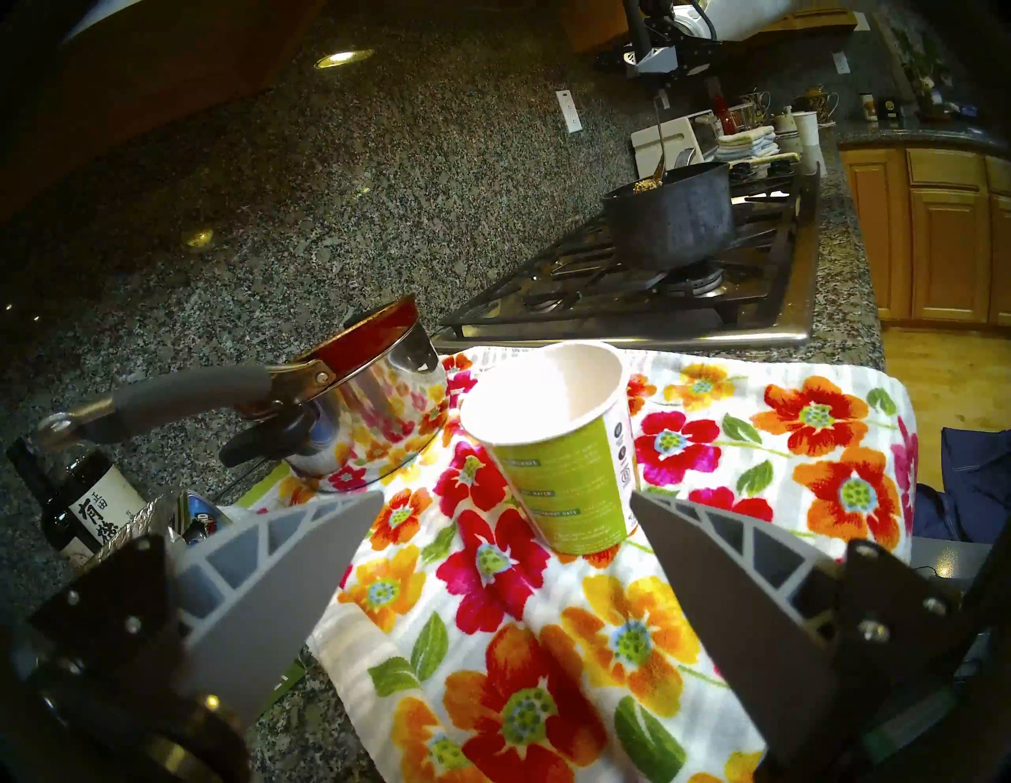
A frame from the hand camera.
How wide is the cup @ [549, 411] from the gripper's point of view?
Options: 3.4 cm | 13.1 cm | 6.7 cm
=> 6.7 cm
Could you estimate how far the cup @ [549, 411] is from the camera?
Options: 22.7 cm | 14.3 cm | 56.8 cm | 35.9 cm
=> 22.7 cm
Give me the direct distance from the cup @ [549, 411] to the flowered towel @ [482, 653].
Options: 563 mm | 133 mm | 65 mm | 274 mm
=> 133 mm
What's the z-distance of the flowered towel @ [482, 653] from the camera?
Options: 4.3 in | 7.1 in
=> 7.1 in
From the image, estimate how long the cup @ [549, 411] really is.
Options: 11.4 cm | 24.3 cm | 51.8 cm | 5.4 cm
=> 11.4 cm
